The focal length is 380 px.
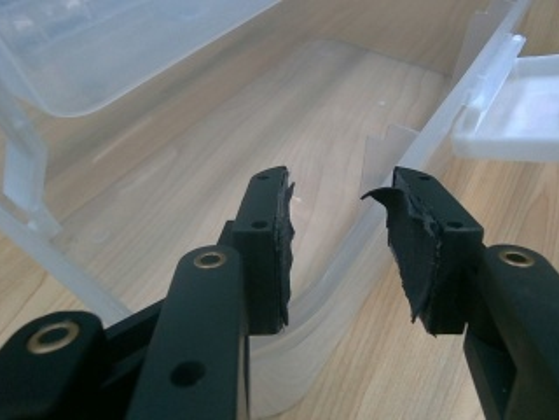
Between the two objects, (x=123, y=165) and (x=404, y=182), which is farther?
(x=123, y=165)

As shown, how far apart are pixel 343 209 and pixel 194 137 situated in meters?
0.13

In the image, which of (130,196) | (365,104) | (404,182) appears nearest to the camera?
(404,182)

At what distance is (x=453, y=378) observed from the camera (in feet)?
0.55

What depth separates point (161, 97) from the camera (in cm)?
32.1

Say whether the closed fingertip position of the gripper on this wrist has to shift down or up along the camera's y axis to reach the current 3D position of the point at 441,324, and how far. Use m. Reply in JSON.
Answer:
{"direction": "down", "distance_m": 0.024}

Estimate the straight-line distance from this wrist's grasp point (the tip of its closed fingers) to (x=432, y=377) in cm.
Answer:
10.9

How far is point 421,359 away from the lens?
0.574ft

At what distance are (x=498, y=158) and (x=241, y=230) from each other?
0.12 m

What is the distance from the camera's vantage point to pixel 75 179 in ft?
0.88

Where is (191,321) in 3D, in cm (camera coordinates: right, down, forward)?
(-1.4, 1.8, 6.3)

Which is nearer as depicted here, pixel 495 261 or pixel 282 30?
pixel 495 261

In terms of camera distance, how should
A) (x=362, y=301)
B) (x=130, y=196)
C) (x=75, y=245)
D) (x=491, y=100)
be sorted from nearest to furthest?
(x=491, y=100)
(x=362, y=301)
(x=75, y=245)
(x=130, y=196)

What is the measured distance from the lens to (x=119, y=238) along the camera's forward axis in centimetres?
23.1

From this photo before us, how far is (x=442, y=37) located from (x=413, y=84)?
3.93 inches

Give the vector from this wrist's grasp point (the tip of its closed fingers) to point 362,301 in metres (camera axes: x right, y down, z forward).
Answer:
(0.023, 0.045, 0.082)

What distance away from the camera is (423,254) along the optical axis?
8.5cm

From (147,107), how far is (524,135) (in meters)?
0.27

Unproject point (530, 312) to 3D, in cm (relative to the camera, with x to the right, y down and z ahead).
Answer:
(4.0, 1.6, 5.7)

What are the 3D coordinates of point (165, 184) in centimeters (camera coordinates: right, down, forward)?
(-7.5, -1.7, 25.7)

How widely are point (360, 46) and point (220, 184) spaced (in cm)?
21.4

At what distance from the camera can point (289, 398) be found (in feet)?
0.54

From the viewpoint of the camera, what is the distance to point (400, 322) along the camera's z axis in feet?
0.61

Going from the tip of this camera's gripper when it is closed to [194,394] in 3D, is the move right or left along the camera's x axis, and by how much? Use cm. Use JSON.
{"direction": "left", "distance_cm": 3.1}

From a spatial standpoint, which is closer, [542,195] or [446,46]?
[542,195]

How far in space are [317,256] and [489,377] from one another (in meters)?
0.15

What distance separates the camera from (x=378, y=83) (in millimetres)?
320
